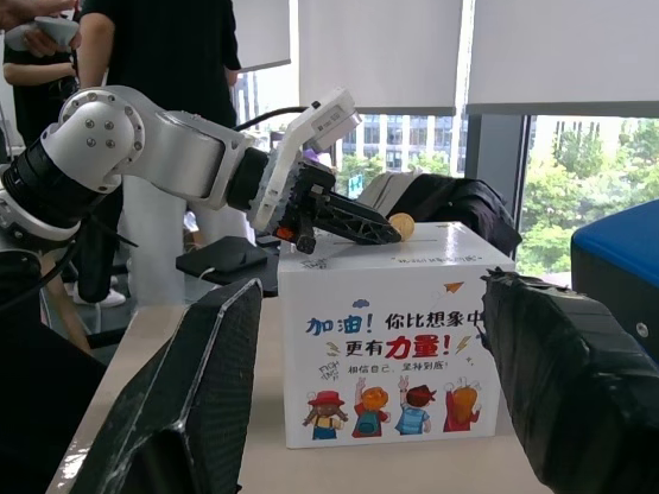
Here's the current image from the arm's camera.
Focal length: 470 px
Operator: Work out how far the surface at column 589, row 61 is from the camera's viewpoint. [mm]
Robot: 867 millimeters.
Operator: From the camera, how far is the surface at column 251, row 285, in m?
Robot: 0.098 meters.
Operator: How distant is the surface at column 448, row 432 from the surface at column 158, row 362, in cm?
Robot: 32.1 centimeters.
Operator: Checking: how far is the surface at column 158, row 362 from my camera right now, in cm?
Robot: 6.9 centimeters.
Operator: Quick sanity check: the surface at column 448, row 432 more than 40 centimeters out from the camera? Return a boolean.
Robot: False
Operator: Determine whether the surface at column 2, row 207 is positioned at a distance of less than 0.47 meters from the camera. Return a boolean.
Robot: True
